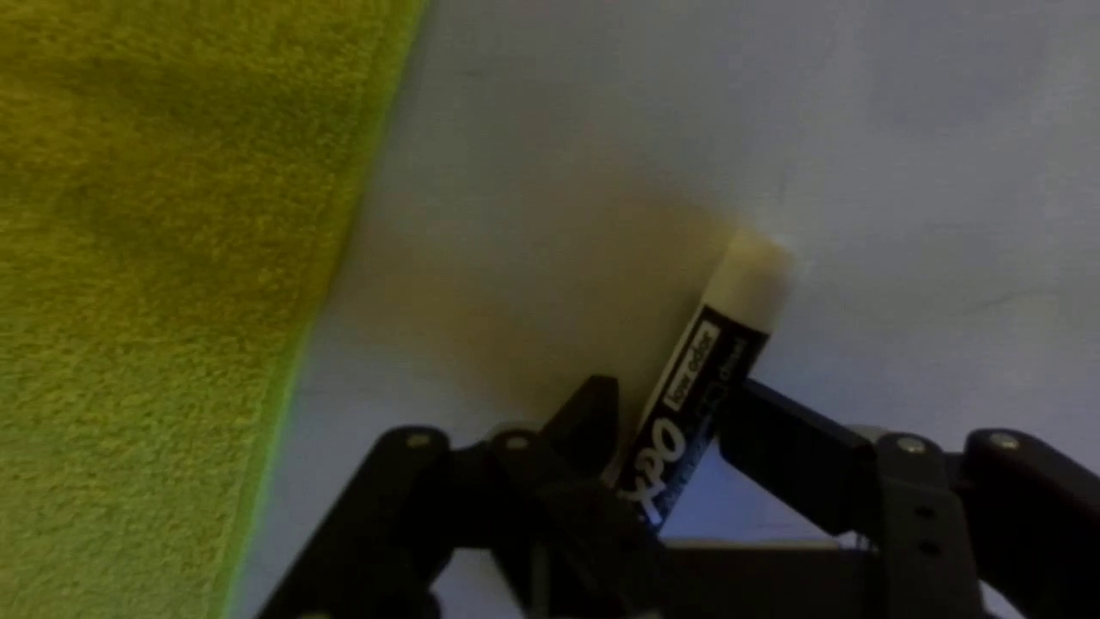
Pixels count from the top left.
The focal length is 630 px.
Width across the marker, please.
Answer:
roughly 1.5 cm
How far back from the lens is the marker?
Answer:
roughly 13.7 cm
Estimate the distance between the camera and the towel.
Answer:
roughly 14.5 cm
